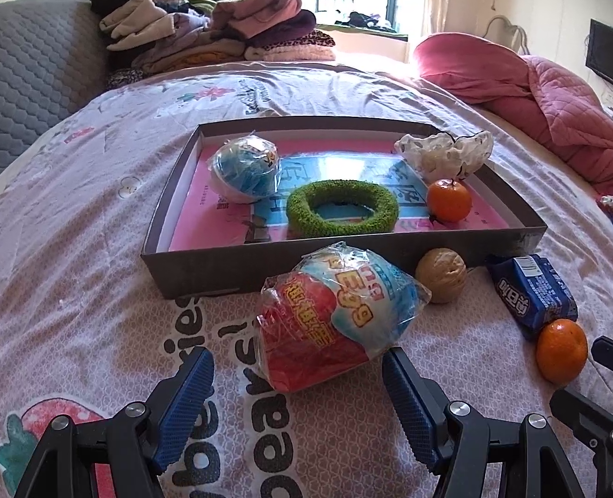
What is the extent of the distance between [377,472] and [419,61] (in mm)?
1012

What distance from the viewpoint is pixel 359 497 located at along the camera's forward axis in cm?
8.0

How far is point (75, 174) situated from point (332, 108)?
39.8cm

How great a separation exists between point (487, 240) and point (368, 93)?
45.2cm

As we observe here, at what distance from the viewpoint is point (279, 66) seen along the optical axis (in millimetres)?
702

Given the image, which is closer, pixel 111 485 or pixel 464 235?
pixel 111 485

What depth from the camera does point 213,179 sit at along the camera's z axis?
0.185m

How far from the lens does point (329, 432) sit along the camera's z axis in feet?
0.327

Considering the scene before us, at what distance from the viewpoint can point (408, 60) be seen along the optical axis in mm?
2314

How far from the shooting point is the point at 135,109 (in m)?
0.445

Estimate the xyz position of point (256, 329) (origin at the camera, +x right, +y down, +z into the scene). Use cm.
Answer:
(-2.6, 4.1, 14.2)

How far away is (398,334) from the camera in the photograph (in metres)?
0.112

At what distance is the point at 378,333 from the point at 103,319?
0.154m

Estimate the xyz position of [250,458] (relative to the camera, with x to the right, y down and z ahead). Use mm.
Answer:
(-23, 83, 91)

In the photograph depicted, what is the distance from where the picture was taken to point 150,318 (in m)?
0.142

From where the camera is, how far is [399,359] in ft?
0.327

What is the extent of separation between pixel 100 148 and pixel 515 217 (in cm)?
52.0

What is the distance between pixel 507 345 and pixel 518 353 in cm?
1.0

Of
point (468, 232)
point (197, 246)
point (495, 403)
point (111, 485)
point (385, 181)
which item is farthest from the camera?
point (385, 181)

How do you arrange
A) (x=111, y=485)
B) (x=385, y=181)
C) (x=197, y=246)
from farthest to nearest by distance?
(x=385, y=181) > (x=197, y=246) > (x=111, y=485)

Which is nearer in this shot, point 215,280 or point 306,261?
point 306,261

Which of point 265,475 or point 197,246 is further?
point 197,246

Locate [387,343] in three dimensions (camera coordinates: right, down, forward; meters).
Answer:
(0.033, 0.038, 0.109)
